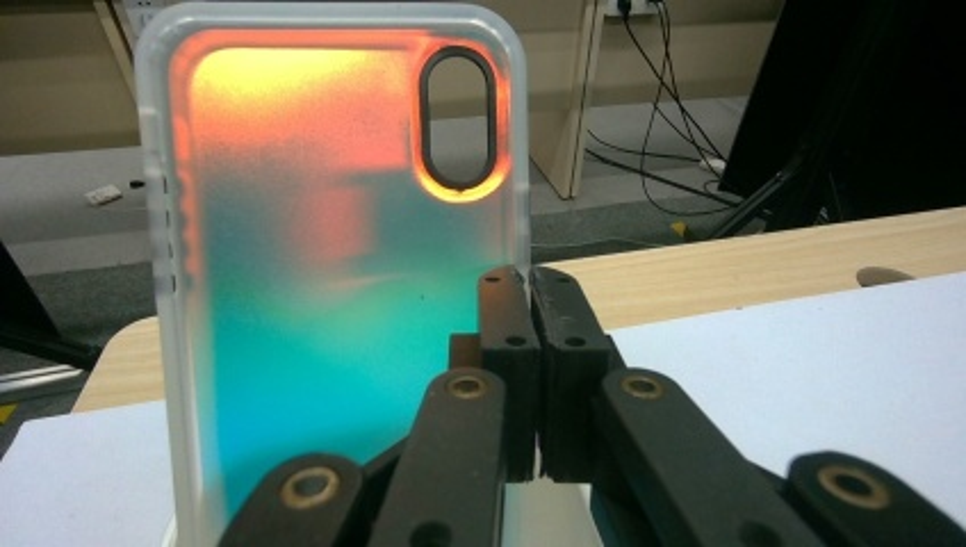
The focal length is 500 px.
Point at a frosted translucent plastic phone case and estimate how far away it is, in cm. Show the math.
Position in the image: (326, 251)
Edge pixels: (156, 277), (526, 245)
Size in the image = √((526 − 156)² + (277 − 245)²) = 371 px
True size ≈ 9.2 cm
Depth = focal length × true size / size in the image = 500 × 9.2 / 371 = 12.4 cm
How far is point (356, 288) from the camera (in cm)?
13.4
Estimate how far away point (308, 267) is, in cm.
12.9
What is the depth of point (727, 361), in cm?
28.6
